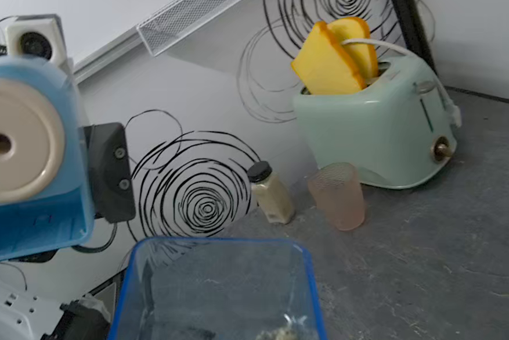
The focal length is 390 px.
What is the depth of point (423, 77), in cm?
54.4
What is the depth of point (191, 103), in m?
0.78
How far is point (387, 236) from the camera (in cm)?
55.2
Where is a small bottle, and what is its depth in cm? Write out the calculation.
Position in the image: (267, 188)
Opposite edges: (253, 164), (287, 222)
Size in the image = √((287 - 253)² + (222 - 164)²) = 67 px
Physical size ≈ 11.5 cm
Distance = focal length × physical size / size in the image = 390 × 11.5 / 67 = 66.9 cm
